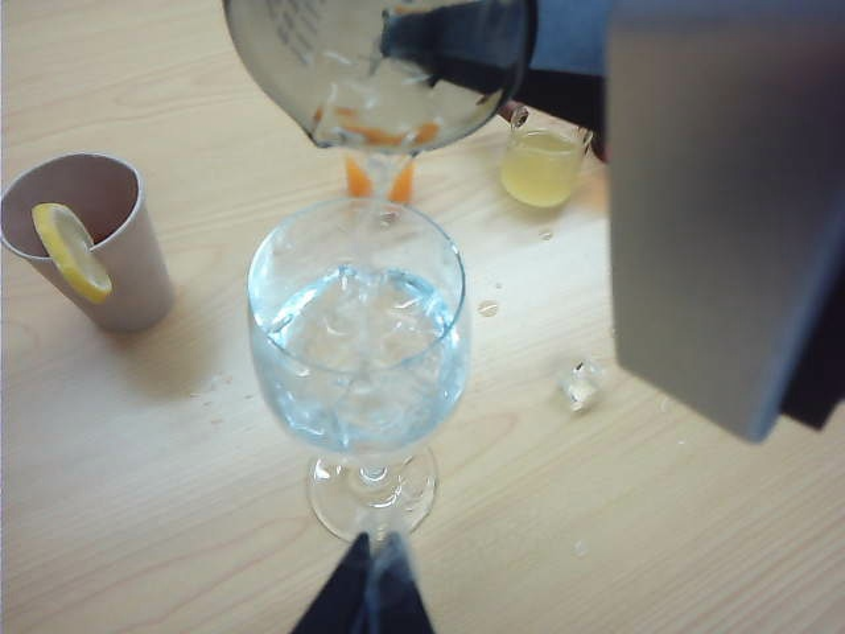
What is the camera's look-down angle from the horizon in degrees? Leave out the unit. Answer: 58
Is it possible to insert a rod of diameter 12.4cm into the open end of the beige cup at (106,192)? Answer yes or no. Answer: no
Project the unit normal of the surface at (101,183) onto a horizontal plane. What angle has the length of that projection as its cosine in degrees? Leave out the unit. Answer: 14
